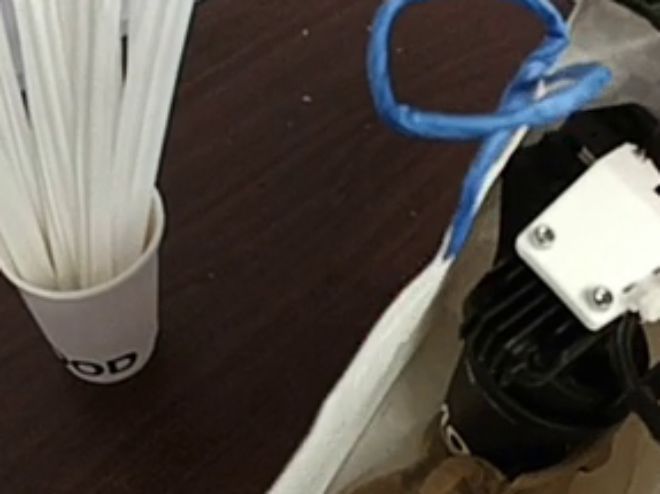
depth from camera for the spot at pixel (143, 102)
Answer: approximately 35.1 centimeters
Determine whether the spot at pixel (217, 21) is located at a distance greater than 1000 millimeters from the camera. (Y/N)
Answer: N
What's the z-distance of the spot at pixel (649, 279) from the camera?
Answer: approximately 21.6 centimeters
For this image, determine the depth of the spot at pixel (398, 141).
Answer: approximately 58.5 centimeters
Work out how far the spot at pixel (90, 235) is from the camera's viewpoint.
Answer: approximately 37.6 centimeters
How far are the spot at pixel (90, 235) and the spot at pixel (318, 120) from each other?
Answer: approximately 25.7 centimeters
